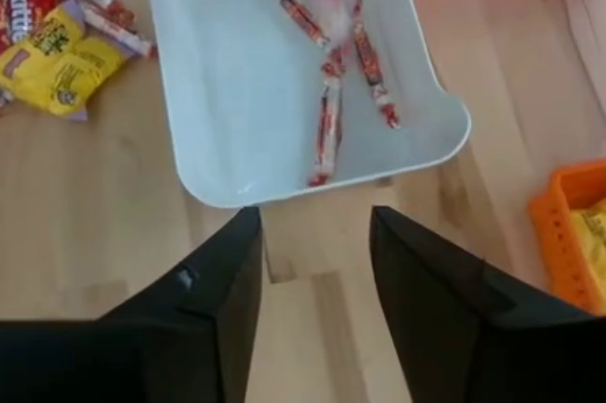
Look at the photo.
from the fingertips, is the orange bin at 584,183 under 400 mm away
Yes
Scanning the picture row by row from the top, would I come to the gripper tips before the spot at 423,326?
Yes
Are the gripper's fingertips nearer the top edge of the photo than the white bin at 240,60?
No
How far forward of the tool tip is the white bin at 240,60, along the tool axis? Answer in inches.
8.0
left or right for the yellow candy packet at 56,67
left
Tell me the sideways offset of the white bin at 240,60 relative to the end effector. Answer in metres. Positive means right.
-0.041
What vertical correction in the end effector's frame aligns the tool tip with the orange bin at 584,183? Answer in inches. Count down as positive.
1.6
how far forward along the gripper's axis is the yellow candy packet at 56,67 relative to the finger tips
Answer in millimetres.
182
